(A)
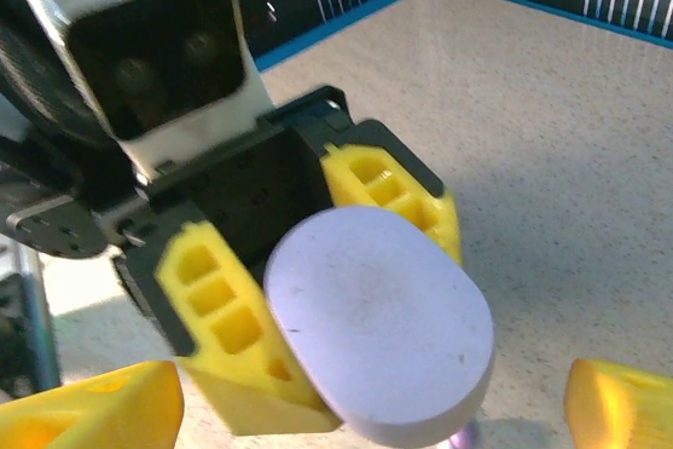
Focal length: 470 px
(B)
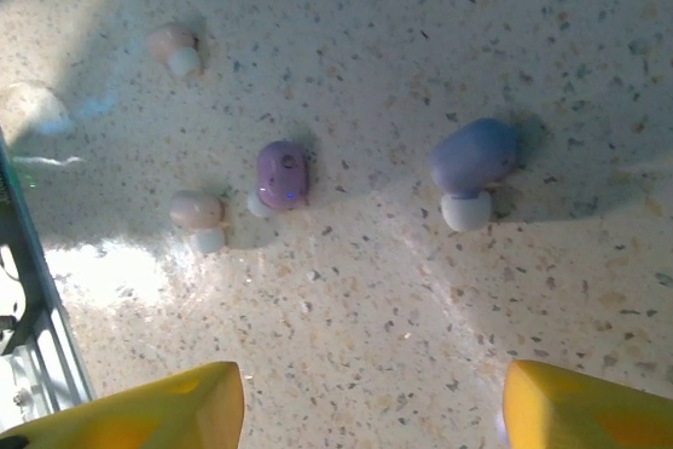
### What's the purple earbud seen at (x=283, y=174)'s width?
About 1.6 cm.

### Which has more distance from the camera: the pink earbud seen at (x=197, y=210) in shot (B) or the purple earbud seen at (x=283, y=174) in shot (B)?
the pink earbud

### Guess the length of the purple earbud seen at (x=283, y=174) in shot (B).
It's about 2.4 cm long.

